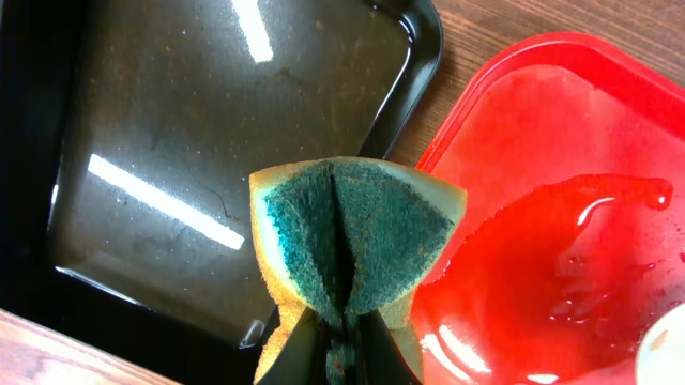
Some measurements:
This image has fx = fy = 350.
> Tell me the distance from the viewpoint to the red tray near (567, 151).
roughly 199 millimeters
